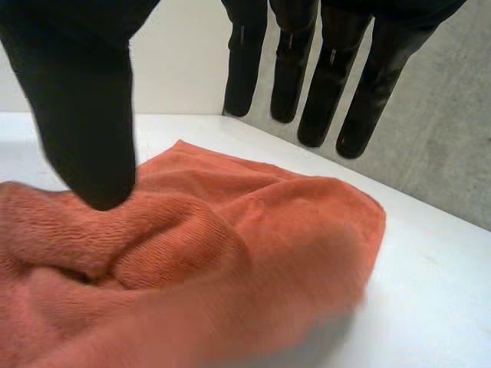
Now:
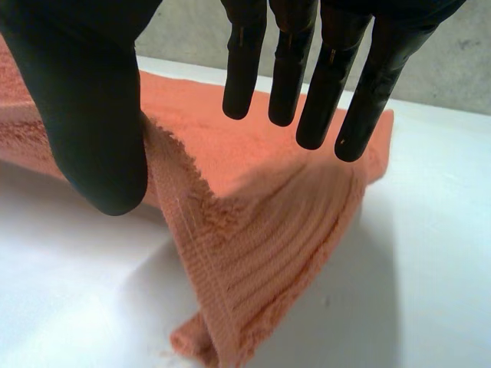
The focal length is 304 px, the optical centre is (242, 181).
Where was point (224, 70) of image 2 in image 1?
[385, 187]
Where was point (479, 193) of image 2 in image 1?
out of view
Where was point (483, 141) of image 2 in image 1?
out of view
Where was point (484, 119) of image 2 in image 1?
out of view
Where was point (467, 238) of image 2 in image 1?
out of view
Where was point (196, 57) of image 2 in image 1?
[357, 164]
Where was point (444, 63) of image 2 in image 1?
out of view
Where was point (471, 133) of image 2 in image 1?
out of view
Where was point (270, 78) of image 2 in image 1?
[439, 210]
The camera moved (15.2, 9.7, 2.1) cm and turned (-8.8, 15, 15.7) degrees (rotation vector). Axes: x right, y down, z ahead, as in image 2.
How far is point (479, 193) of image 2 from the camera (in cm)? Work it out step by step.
Same point in image 1: out of view, so can't triangulate
Depth by eye ≈ 32.6 cm
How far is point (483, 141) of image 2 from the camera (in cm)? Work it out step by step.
Same point in image 1: out of view, so can't triangulate
Depth by eye ≈ 43.1 cm
